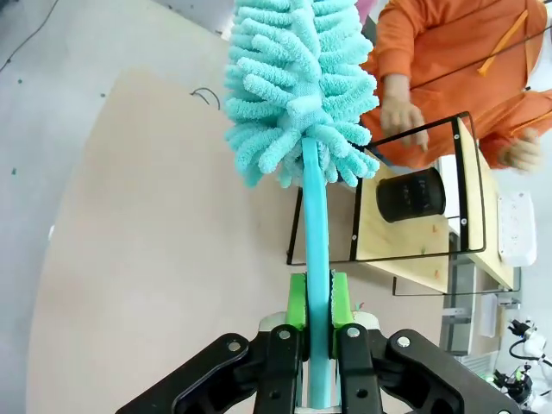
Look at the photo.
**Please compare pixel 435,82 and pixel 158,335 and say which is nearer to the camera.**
pixel 158,335

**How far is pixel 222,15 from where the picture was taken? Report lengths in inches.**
63.7

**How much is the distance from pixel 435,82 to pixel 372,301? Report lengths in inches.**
22.2

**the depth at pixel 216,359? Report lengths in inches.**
3.5

